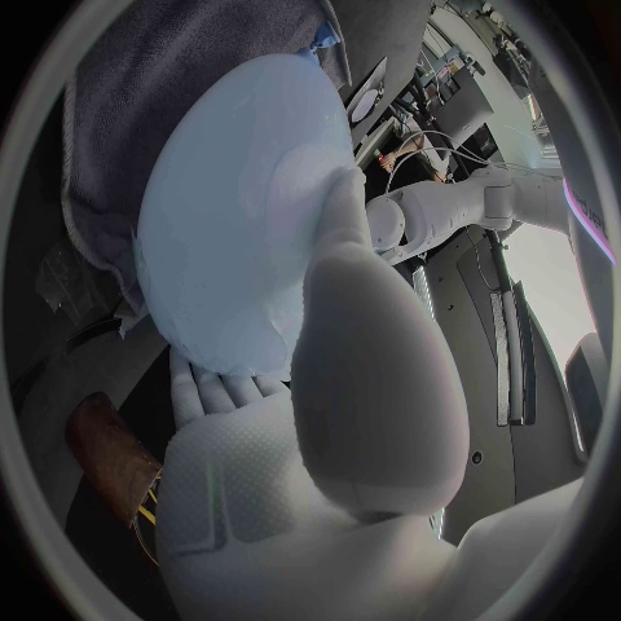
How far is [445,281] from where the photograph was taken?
6.228 ft
